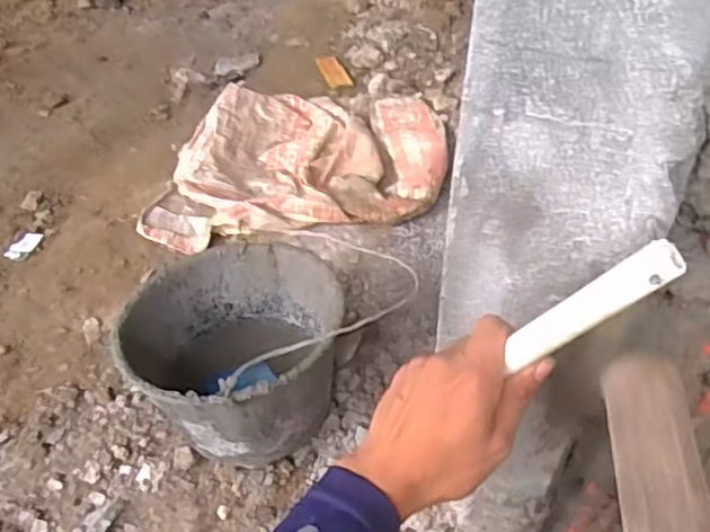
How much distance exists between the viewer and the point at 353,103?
131.5 centimetres

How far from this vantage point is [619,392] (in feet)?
0.95

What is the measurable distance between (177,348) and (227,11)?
1027 millimetres

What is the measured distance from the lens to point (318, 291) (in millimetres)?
856

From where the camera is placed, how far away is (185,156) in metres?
1.10

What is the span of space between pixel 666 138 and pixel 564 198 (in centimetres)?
6.5

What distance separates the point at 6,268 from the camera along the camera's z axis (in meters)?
1.09

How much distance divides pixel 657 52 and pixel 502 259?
162 millimetres

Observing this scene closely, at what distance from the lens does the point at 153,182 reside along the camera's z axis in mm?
1181

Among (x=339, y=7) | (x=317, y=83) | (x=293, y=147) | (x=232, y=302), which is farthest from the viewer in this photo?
(x=339, y=7)

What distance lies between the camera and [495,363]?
413 mm

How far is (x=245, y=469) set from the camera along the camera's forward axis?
0.83 metres

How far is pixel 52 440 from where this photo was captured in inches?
33.97

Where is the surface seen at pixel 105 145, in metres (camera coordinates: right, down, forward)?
(-0.459, -0.221, 1.272)

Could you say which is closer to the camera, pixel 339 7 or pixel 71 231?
pixel 71 231

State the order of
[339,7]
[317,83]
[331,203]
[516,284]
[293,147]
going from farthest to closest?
1. [339,7]
2. [317,83]
3. [293,147]
4. [331,203]
5. [516,284]

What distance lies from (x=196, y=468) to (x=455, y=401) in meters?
0.52

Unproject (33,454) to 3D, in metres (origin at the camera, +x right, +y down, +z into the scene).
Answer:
(-0.396, 0.232, 0.850)

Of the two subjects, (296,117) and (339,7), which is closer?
(296,117)

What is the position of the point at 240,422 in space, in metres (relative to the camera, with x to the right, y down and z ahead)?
(-0.121, 0.166, 0.734)

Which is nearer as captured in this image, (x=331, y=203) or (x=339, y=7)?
(x=331, y=203)

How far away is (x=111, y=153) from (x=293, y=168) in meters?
0.35

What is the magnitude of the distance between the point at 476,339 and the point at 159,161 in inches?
36.82
